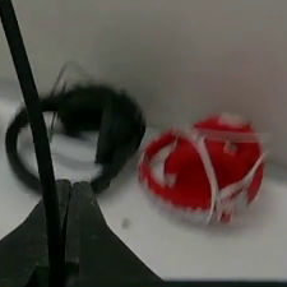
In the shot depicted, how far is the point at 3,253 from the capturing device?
0.294 ft

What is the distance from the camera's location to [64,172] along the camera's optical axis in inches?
24.84

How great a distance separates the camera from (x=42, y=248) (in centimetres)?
9.2

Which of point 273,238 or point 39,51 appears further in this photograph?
point 39,51

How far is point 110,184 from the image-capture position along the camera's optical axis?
2.045 feet

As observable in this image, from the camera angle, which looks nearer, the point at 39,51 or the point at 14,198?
the point at 14,198

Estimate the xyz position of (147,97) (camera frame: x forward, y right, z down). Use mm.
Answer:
(708, 4, -65)

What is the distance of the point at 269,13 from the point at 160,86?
0.582 ft

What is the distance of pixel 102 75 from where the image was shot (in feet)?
2.341

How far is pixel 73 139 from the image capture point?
682 mm

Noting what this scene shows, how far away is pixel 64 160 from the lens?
2.126 ft

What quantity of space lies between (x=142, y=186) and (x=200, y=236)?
94 millimetres

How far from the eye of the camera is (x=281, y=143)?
2.209 ft

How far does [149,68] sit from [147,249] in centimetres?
24.9

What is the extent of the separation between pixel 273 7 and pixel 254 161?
174 millimetres

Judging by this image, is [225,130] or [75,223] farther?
[225,130]

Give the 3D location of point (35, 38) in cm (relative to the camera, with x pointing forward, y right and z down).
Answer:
(71.8, -15.9, -15.3)
